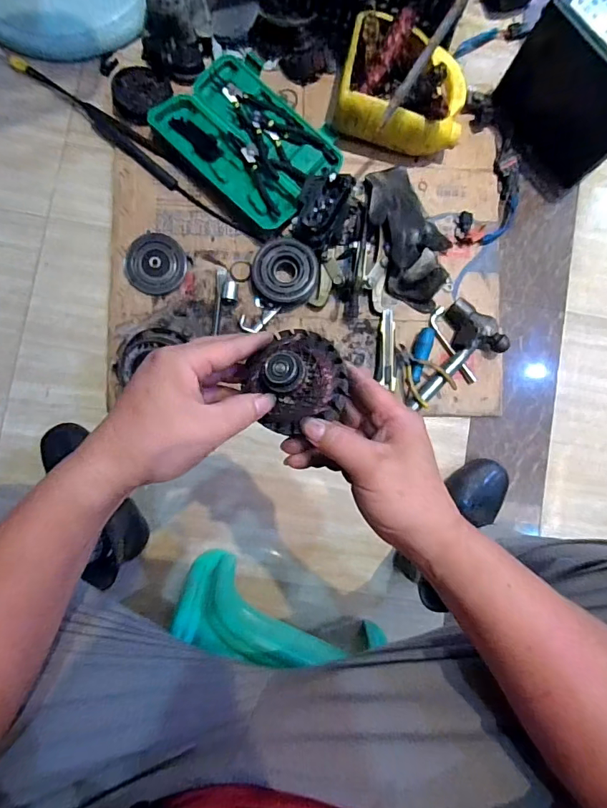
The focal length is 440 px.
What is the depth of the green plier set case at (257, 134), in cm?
77.5
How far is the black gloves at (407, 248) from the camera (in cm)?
76.8
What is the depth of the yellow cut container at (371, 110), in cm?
74.9
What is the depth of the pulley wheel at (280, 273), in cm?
76.0
